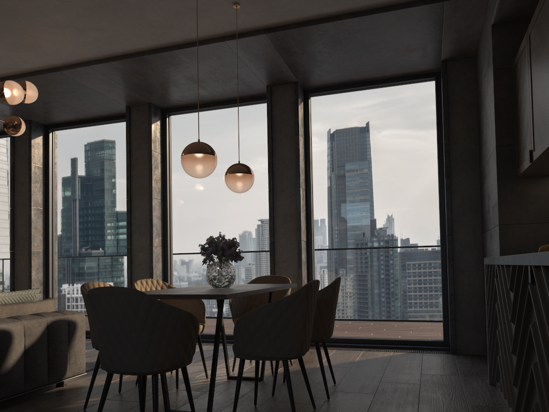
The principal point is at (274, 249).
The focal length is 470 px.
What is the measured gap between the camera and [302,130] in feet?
18.0

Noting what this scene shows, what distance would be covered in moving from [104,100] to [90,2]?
7.06 ft

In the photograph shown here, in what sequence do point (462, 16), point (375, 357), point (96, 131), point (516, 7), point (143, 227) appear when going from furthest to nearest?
point (96, 131) → point (143, 227) → point (375, 357) → point (462, 16) → point (516, 7)

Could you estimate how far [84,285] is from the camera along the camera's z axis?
3240mm

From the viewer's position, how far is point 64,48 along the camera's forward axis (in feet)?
15.0

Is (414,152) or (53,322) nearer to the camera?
(53,322)

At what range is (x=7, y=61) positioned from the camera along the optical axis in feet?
15.8

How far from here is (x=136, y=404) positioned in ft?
10.5

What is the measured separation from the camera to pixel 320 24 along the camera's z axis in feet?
13.5

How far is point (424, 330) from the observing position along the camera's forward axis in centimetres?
515

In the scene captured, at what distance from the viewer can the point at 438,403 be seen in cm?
312

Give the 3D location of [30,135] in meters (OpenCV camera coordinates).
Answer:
(-3.37, -1.57, 6.54)

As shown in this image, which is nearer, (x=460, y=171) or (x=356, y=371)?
(x=356, y=371)

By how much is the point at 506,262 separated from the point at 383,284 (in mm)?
2737

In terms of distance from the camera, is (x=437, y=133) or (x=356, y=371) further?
(x=437, y=133)

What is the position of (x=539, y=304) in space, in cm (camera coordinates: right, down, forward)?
(108, 22, 192)

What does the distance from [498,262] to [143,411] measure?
7.61ft

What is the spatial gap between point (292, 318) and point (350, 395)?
3.38 ft

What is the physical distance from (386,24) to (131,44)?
2.38 metres

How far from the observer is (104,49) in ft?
15.1

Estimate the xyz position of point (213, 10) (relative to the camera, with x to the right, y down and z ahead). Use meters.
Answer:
(-0.51, -1.99, 3.95)

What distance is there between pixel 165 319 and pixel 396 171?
368cm

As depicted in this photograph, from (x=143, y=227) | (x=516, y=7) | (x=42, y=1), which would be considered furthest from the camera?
(x=143, y=227)
